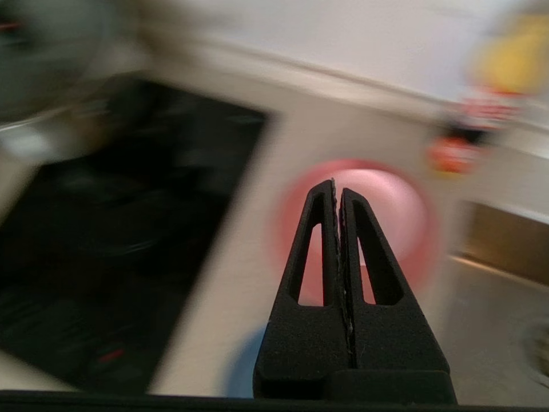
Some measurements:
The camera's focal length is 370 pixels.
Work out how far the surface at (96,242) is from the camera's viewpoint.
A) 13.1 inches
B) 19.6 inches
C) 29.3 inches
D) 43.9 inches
B)
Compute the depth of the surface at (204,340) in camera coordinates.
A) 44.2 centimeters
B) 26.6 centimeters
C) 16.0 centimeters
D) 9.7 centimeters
A)
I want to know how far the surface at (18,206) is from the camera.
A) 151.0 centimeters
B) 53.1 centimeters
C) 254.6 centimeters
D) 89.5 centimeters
B)
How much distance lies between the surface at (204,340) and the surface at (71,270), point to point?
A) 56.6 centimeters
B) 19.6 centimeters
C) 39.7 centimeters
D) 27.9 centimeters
B)
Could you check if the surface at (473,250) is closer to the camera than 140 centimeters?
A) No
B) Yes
B)
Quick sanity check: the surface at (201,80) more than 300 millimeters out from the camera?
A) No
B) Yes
B)
